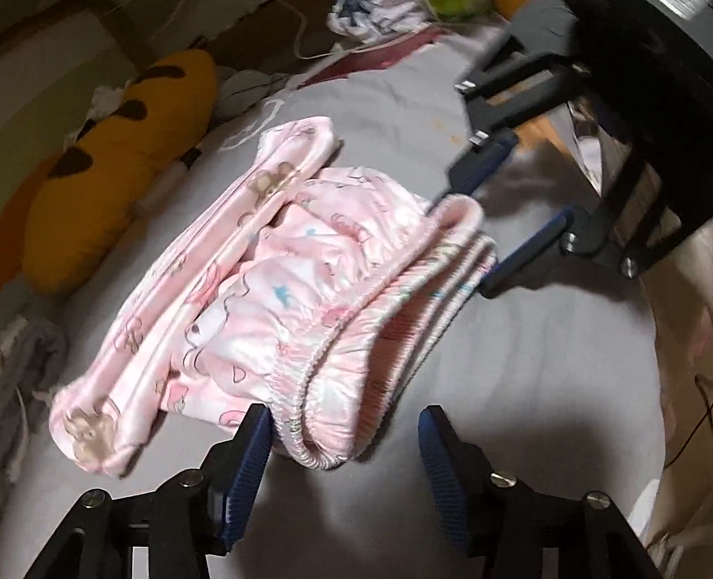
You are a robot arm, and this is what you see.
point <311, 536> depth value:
9.6 centimeters
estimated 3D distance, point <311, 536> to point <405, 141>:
25.2 centimeters
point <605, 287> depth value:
11.7 centimeters
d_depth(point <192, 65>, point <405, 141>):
40.0 centimeters
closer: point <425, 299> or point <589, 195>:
point <425, 299>
